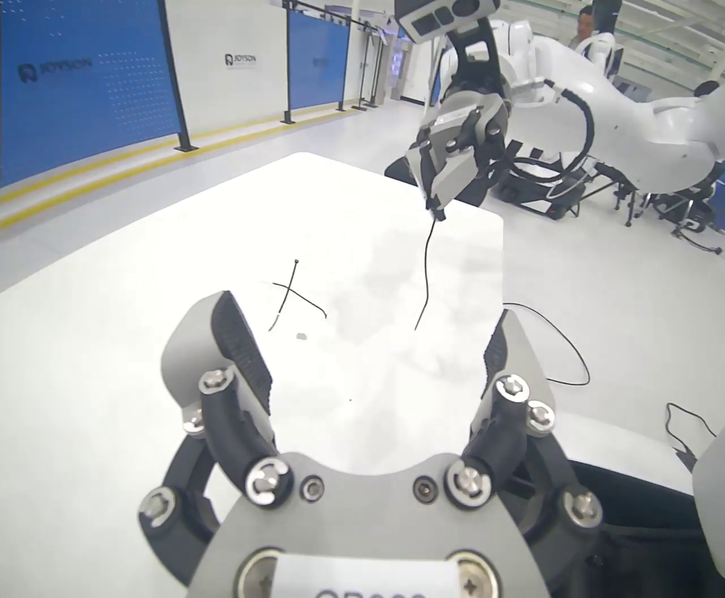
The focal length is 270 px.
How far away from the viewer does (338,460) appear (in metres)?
0.235

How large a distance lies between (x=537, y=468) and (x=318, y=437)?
0.694 feet

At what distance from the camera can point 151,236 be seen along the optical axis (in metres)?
0.402

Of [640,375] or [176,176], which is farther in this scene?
[176,176]

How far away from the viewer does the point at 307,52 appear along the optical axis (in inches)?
113.00

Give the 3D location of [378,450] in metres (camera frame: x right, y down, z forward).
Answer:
(0.010, 0.140, 0.248)

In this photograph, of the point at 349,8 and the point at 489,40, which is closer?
the point at 489,40

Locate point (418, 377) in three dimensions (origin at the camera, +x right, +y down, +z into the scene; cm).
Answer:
(5.8, 9.0, 31.1)

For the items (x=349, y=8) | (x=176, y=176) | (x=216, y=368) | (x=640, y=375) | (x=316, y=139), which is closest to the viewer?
(x=216, y=368)

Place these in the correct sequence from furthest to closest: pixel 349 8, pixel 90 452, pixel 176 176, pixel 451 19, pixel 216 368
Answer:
pixel 349 8 → pixel 176 176 → pixel 90 452 → pixel 451 19 → pixel 216 368

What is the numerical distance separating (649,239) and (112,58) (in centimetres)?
439.3

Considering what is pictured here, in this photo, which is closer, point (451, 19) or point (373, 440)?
point (451, 19)

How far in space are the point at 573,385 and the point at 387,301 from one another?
1.148m

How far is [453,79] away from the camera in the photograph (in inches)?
9.96

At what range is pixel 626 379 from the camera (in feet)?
3.821

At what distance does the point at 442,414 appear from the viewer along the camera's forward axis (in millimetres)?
285

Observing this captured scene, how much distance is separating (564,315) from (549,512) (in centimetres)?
167.0

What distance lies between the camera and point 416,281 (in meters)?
0.434

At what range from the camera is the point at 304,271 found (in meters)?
0.406

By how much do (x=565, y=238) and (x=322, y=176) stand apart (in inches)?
83.57

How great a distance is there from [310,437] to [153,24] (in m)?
2.730

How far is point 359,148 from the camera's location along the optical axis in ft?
9.382

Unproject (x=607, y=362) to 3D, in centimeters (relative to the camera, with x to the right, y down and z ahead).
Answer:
(112.2, 29.7, 121.8)
